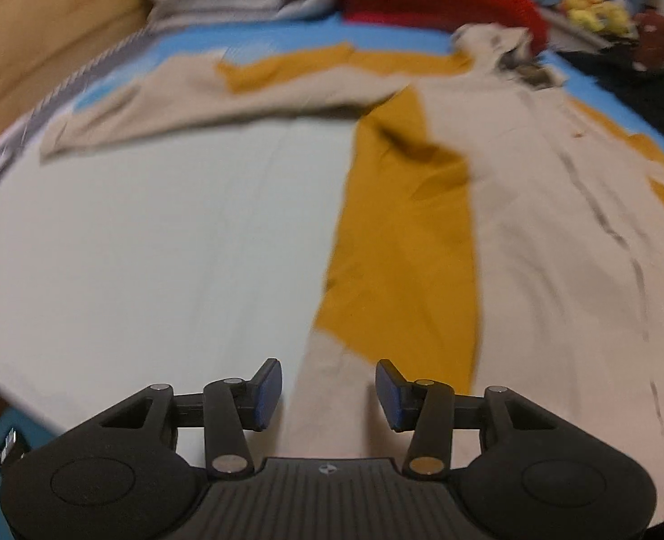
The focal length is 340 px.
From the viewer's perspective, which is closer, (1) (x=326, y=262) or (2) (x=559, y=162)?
(1) (x=326, y=262)

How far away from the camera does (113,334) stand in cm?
18.9

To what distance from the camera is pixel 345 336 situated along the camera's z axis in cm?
19.1

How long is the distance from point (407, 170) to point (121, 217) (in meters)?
0.26

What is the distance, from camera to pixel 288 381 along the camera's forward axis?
175mm

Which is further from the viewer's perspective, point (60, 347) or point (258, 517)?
point (60, 347)

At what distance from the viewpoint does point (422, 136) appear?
0.29 m

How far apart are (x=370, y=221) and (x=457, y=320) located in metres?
0.09

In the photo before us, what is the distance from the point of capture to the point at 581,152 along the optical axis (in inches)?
12.55

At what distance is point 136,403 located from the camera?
7.7cm

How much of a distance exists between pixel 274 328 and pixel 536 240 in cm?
21.1

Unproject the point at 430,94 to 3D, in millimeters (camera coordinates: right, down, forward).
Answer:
(115, -207, 343)

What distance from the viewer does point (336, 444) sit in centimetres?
15.5

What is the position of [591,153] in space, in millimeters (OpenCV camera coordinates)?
(335, -156, 320)

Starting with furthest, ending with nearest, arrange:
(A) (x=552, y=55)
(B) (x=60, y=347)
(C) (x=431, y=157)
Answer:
(A) (x=552, y=55) → (C) (x=431, y=157) → (B) (x=60, y=347)

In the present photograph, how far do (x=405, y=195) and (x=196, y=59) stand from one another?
1.283 feet

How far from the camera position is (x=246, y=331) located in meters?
0.19

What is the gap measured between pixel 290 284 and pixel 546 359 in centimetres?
17.7

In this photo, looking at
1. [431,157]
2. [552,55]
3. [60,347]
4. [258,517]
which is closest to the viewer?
[258,517]

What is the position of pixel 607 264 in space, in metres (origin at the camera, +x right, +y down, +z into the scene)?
(0.242, -0.008, 0.221)

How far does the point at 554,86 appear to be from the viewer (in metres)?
0.44

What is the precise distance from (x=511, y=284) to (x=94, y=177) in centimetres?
40.9

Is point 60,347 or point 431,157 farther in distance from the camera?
point 431,157
